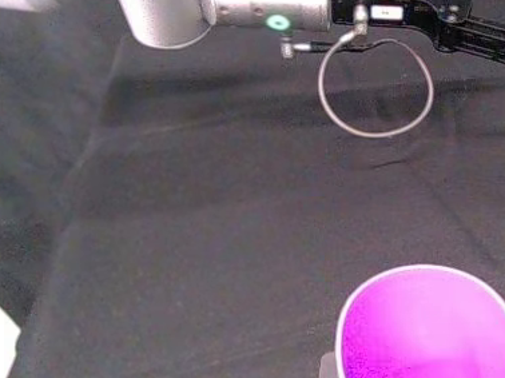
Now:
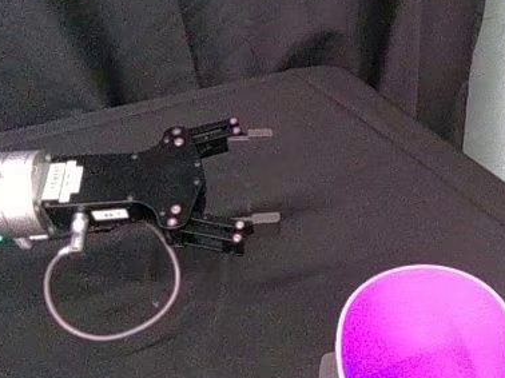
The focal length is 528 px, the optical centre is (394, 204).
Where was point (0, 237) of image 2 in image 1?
[288, 23]
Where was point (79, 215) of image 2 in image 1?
[360, 7]
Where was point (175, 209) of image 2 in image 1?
[453, 8]
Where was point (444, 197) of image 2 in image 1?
out of view
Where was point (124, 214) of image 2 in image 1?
[399, 14]
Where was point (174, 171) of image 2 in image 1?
out of view
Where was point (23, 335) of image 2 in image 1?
[270, 143]
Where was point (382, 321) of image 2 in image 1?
moved
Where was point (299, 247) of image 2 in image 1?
out of view
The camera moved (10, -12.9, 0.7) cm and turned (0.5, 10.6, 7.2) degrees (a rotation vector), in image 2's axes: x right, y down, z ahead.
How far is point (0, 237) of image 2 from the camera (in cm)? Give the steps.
In image 1: (288, 23)
Lens distortion: small
Corrected for the turn = (288, 23) rotated by (-0.5, -10.6, -7.2) degrees = (158, 39)
Parallax in y = 39 - 237 = -198 px
Pixels from centre = 39 - 204 = -165 px
Depth = (focal length · move down - pixels from centre · move ahead) / parallax = (528 · (-12.9) - (-165) · 0.7) / (-198) = (-6811.2 - (-115.5)) / (-198) = -6695.7 / (-198) = 33.8 cm
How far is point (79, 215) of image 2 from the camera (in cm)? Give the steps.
In image 1: (360, 7)
Lens distortion: small
Corrected for the turn = (360, 7) rotated by (-0.5, -10.6, -7.2) degrees = (235, 18)
Parallax in y = 18 - 215 = -197 px
Pixels from centre = 18 - 204 = -186 px
Depth = (focal length · move down - pixels from centre · move ahead) / parallax = (528 · (-12.9) - (-186) · 0.7) / (-197) = (-6811.2 - (-130.2)) / (-197) = -6681 / (-197) = 33.9 cm
